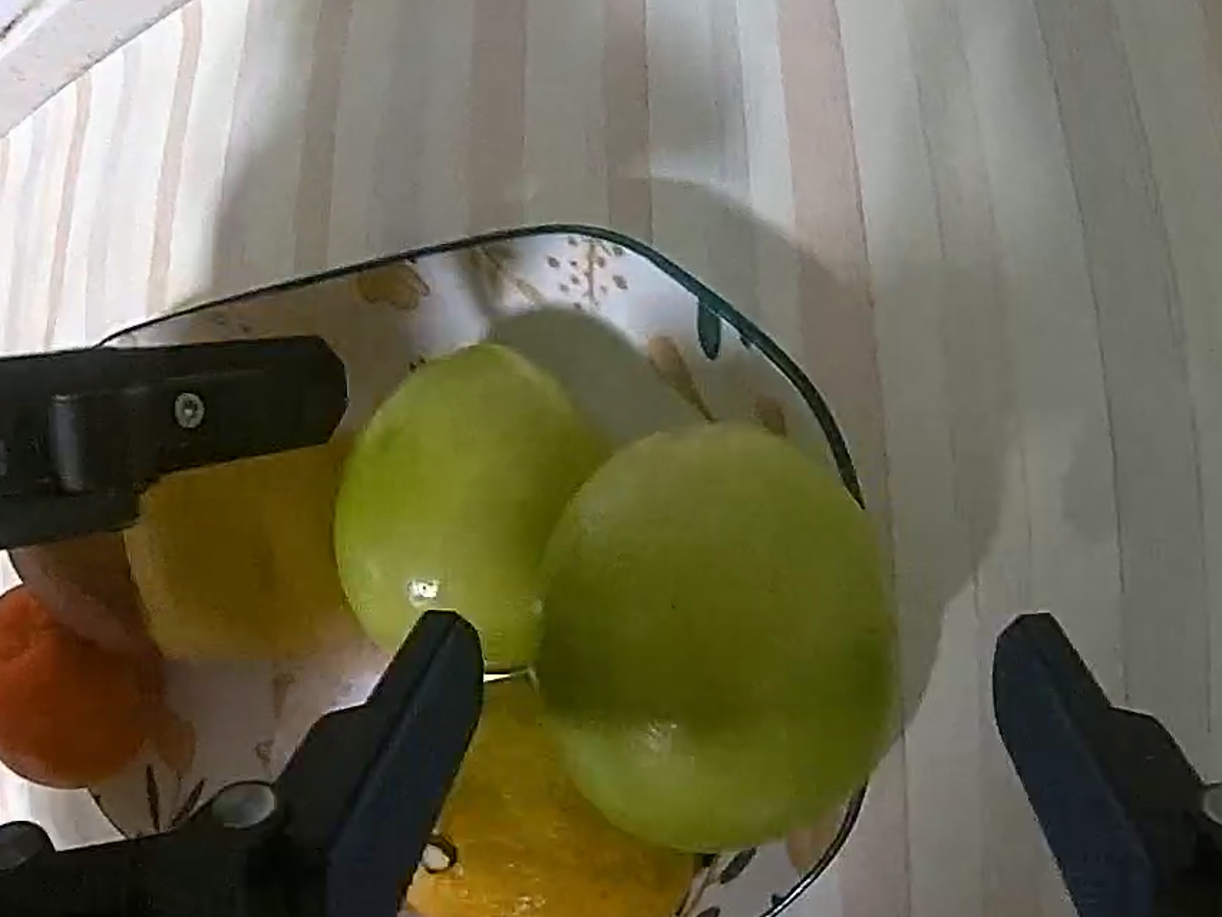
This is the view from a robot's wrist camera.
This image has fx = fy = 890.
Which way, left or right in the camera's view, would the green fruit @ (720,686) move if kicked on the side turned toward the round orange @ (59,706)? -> right
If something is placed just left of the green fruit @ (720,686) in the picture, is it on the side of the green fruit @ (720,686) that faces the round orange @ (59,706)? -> yes
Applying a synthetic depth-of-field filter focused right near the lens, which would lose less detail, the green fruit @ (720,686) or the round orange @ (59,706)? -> the green fruit
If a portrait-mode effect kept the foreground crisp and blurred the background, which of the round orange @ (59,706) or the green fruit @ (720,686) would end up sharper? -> the green fruit
